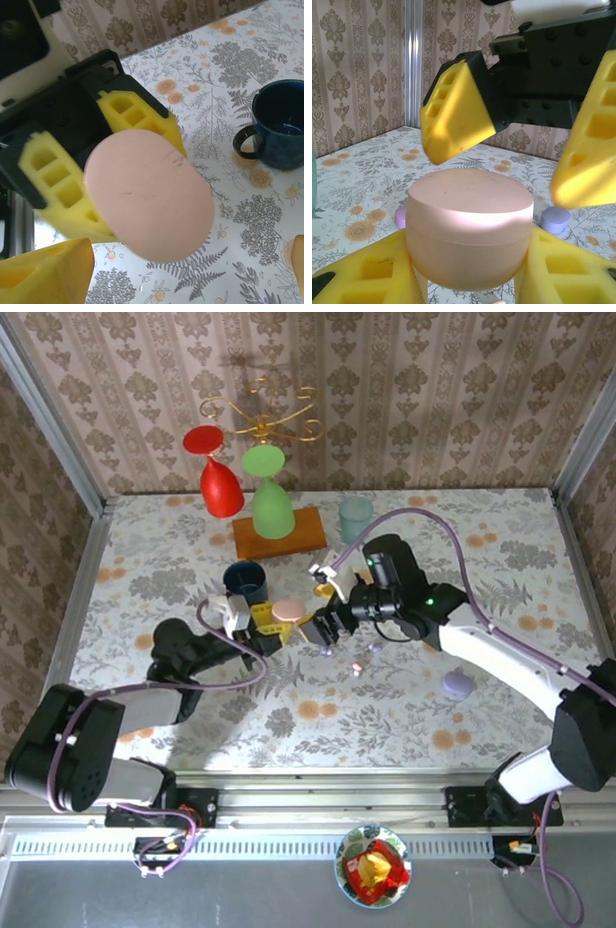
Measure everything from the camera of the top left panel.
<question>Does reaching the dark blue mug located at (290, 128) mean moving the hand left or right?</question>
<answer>right</answer>
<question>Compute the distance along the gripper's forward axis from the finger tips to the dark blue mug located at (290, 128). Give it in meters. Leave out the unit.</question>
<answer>0.270</answer>
